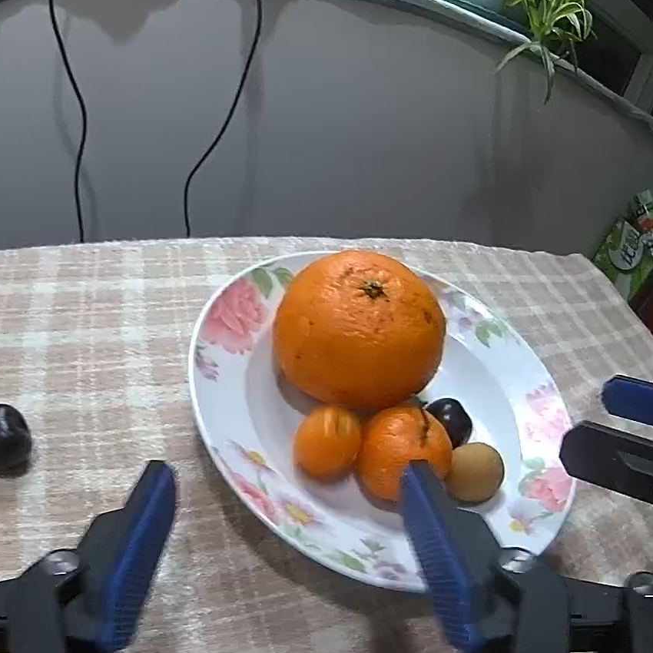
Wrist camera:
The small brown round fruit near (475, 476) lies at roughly 17.4 cm from the camera.
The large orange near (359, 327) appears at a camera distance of 17.2 cm.
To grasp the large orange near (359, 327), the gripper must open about 6.8 cm.
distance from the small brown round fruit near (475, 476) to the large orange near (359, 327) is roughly 7.6 cm
